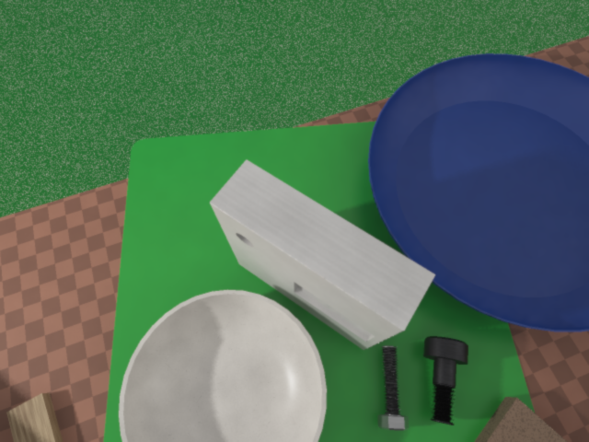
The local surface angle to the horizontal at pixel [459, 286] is 36°.
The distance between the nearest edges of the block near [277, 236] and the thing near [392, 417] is 0.01 metres.
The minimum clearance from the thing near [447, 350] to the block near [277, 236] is 0.03 metres.
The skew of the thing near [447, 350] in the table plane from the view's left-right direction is 78°.
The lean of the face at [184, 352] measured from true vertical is 60°.
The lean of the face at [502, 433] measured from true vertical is 90°.
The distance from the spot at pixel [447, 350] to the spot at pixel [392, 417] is 0.06 metres.
